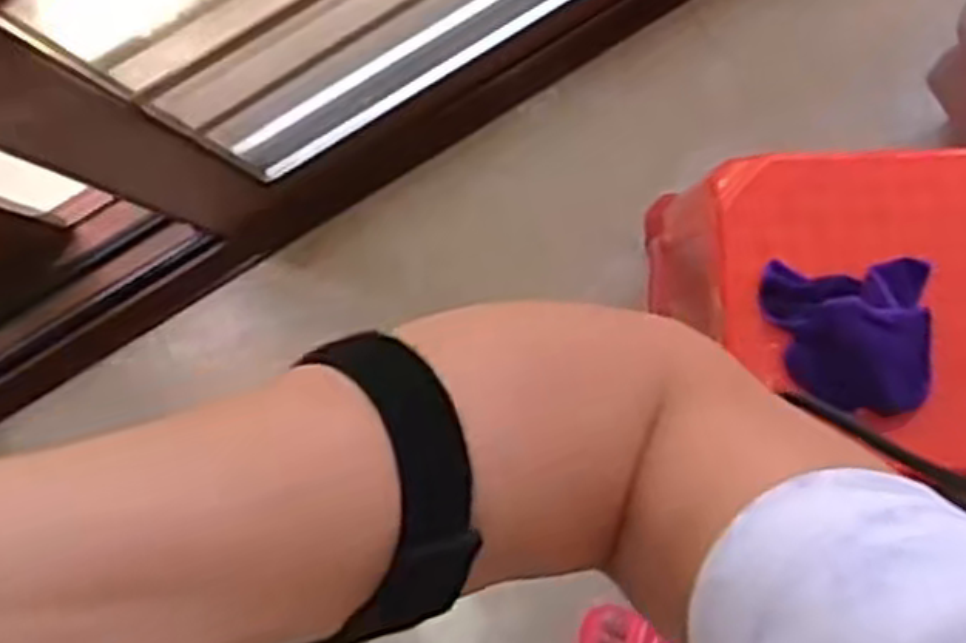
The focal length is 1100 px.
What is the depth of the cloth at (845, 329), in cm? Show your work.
Endpoints: (762, 316), (932, 316)
True size ≈ 13.4 cm
Apparent size = 932 - 762 = 170 px
Depth = focal length · true size / apparent size = 1100 · 13.4 / 170 = 86.7 cm
